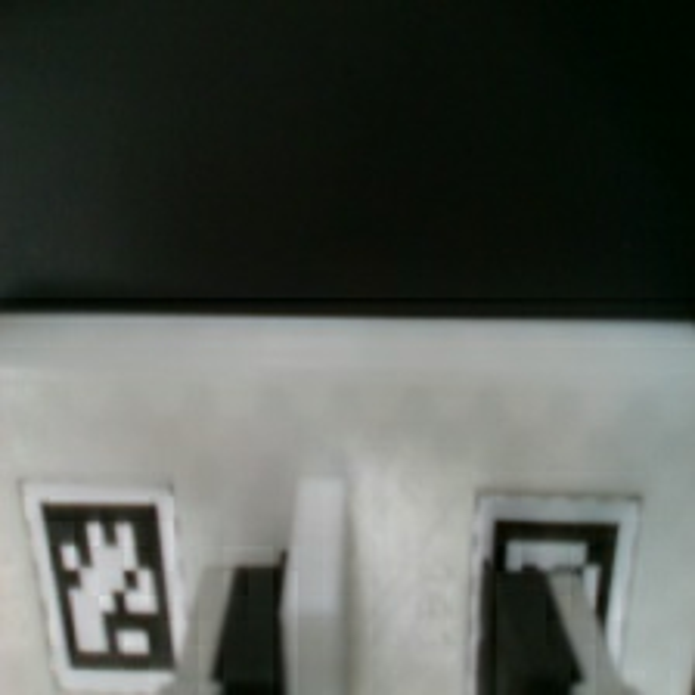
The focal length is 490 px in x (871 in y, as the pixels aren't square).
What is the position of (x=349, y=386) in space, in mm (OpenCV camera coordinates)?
(-1, 4, 76)

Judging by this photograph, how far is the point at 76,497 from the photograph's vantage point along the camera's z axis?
0.083 meters

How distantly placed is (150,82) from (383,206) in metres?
0.039

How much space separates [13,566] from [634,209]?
11.1 cm

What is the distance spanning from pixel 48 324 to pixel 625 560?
0.096 m

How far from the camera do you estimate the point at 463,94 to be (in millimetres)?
78

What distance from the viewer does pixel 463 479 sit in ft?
0.241

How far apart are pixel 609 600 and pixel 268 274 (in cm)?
6.3

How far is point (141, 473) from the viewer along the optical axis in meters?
0.081

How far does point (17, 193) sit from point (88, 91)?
0.017 meters

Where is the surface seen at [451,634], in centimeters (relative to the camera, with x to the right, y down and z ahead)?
(1.6, 2.7, 8.1)

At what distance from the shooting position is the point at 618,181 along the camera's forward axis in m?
0.080

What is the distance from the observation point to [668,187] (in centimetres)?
8.0

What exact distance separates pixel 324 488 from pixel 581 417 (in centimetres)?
3.8

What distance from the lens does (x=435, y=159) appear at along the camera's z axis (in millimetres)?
80

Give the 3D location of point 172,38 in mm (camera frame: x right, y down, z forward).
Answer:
(-28, -27, 77)

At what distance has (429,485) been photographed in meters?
0.074

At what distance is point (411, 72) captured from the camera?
7.7 centimetres
